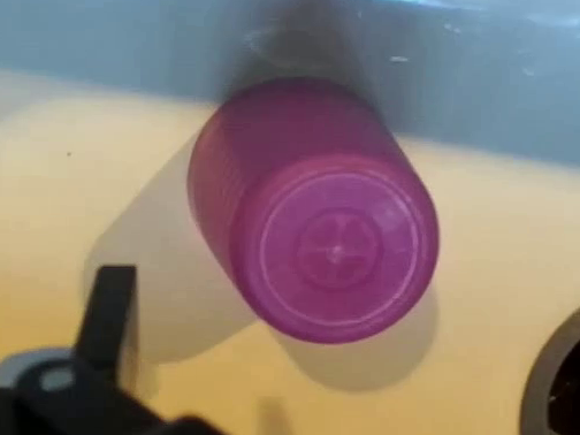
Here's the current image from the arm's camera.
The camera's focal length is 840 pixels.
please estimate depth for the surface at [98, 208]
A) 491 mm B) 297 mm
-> B) 297 mm
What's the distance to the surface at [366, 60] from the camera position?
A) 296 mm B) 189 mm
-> A) 296 mm
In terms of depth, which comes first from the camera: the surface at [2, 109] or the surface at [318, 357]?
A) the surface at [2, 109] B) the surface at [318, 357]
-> A) the surface at [2, 109]
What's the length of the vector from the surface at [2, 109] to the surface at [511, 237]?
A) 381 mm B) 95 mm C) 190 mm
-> C) 190 mm
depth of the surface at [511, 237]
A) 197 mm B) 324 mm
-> B) 324 mm
